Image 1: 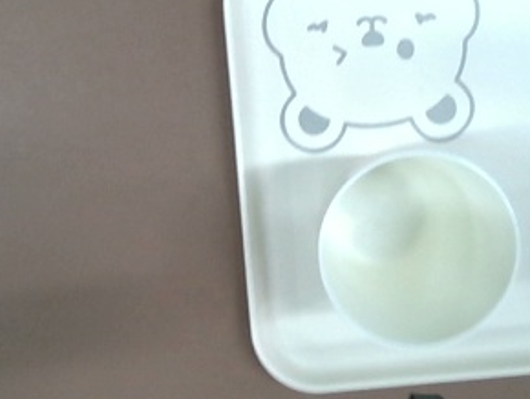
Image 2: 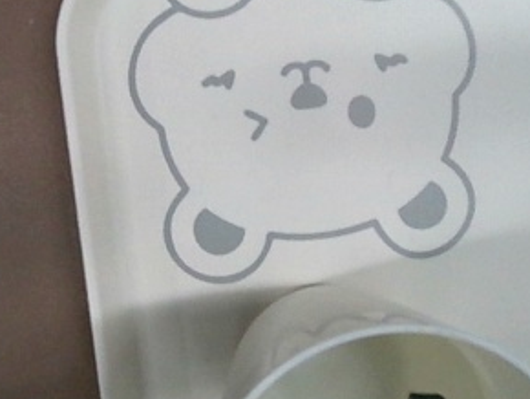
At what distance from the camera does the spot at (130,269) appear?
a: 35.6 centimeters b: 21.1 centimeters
b
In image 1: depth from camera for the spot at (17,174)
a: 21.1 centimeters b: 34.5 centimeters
b
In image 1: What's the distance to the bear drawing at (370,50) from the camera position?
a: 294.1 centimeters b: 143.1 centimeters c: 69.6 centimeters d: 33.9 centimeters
d
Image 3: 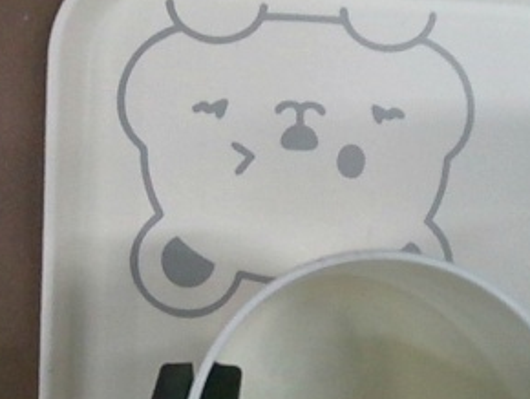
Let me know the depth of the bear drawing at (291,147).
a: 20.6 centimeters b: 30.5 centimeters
a
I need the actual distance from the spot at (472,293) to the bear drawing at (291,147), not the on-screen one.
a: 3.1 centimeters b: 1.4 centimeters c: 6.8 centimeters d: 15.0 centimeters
c
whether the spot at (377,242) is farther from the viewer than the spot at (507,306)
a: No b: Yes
b
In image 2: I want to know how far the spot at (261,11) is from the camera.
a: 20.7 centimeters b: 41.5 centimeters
a
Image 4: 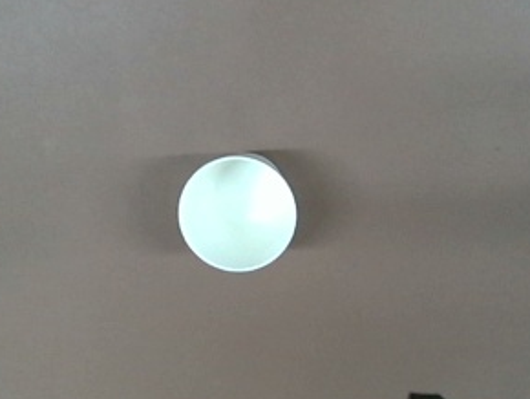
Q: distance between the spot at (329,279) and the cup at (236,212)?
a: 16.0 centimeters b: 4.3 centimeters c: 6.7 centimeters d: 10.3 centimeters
d
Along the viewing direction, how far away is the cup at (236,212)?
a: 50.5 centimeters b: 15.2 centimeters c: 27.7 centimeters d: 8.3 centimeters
a
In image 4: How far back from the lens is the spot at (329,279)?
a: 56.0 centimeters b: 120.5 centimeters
a
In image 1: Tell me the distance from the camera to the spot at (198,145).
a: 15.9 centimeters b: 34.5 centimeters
b
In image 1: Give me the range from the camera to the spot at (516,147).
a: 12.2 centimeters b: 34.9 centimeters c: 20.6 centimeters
b
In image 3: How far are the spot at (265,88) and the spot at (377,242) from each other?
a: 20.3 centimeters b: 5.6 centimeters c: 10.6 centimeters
b
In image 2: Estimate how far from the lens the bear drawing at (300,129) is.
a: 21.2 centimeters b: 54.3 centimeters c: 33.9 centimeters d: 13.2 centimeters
a
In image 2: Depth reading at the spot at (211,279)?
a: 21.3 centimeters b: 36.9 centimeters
a
